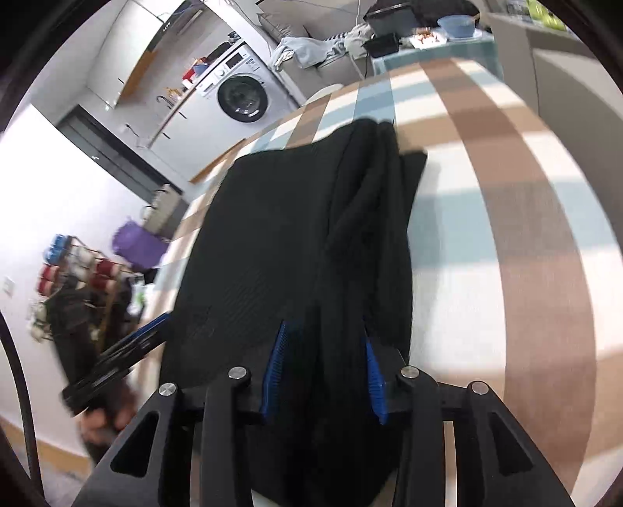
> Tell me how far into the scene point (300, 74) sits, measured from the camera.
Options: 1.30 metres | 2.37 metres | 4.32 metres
1.30 metres
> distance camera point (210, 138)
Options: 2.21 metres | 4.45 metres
2.21 metres
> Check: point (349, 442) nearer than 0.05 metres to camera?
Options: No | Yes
No
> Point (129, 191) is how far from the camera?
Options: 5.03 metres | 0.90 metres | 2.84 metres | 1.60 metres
1.60 metres
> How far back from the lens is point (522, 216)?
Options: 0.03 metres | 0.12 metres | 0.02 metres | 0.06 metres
0.12 metres
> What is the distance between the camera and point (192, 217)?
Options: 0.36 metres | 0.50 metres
0.50 metres
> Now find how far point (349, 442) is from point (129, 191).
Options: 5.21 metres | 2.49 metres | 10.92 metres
2.49 metres
